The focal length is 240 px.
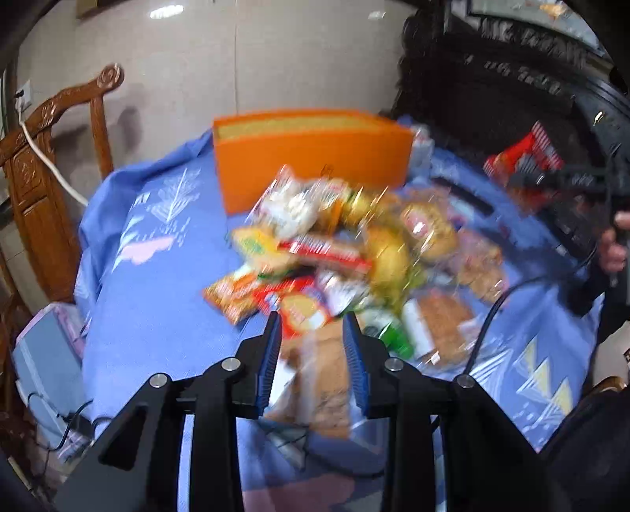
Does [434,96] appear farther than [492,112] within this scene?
Yes

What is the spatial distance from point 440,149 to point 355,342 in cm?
71.2

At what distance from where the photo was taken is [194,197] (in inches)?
15.53

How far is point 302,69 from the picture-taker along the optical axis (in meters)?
0.50

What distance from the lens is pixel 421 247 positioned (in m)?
0.23

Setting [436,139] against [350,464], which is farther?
[436,139]

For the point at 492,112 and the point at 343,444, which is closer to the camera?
the point at 343,444

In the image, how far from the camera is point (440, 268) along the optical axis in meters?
0.25

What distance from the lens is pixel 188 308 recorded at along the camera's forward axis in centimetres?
22.6

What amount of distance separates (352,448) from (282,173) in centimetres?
31.7

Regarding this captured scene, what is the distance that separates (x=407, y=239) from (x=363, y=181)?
0.643ft

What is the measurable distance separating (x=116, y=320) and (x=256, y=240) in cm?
19.4

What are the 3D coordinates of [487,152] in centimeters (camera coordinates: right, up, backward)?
(45.8, 28.0, -46.4)

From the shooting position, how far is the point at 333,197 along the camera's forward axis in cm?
30.1

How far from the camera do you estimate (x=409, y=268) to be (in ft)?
0.68

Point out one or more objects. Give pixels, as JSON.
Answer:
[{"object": "soft clear-wrapped pastry", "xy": [318, 378]}]

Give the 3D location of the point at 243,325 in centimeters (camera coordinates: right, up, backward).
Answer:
(-6.4, -6.2, -21.7)

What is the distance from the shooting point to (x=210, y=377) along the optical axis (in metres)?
0.07
